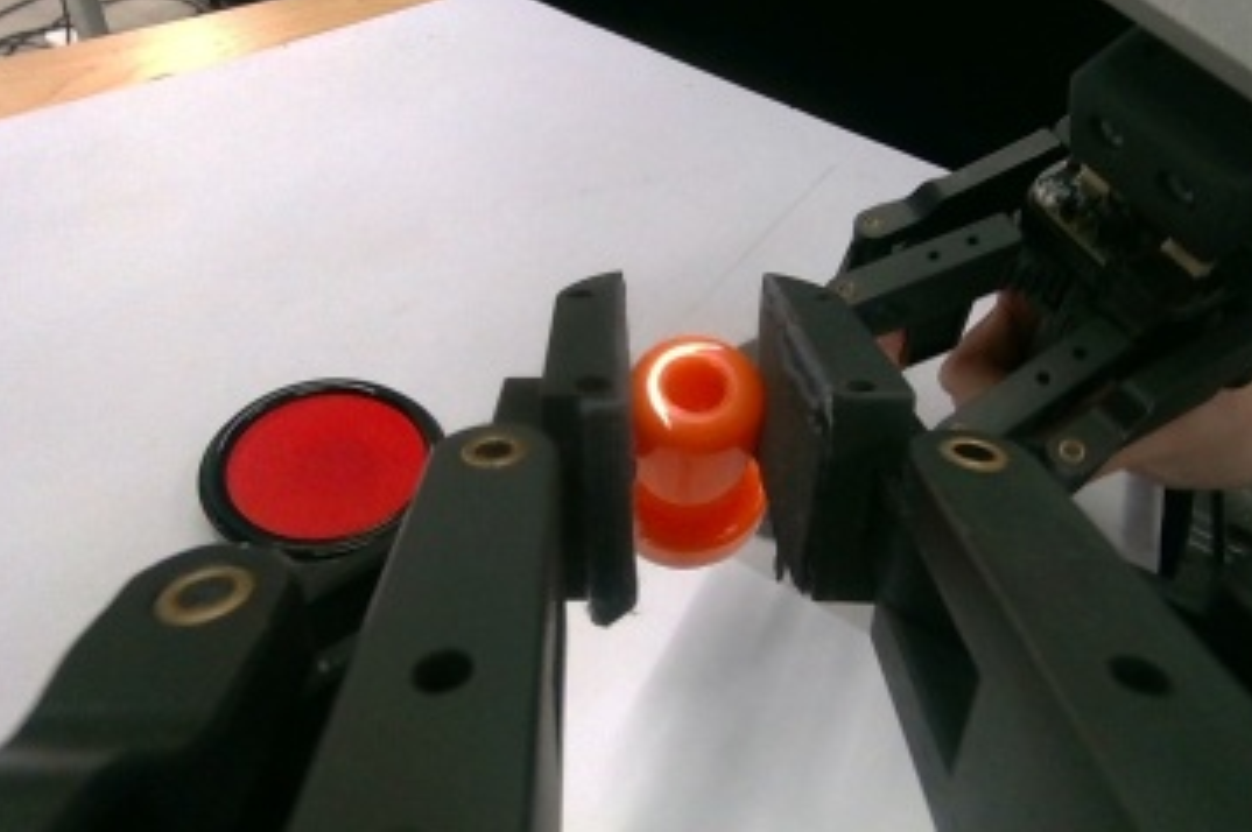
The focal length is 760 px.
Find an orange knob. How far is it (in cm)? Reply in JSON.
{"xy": [694, 379], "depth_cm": 10.6}
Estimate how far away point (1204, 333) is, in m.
0.160
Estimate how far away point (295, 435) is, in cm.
22.6
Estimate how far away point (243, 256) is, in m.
0.296
